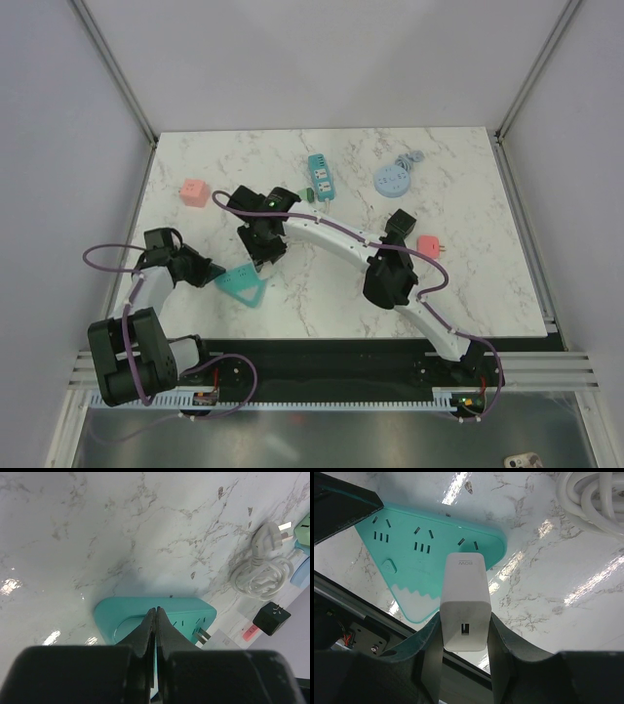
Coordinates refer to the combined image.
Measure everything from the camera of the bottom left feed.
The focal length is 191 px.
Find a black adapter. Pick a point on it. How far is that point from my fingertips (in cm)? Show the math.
Where the fingertips would meet: pixel (155, 612), depth ≈ 14.9 cm
Black adapter: pixel (271, 617), depth ≈ 49.1 cm
Forward = object depth − fingertip depth = 49.1 − 14.9 = 34.2 cm
Right of the fingertips ≈ 29.8 cm
Down from the fingertips ≈ 5.7 cm
Total distance = √(forward² + right² + down²) = √(34.2² + 29.8² + 5.7²) = 45.7 cm
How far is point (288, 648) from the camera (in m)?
0.799
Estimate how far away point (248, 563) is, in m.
0.264
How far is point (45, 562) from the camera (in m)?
0.109
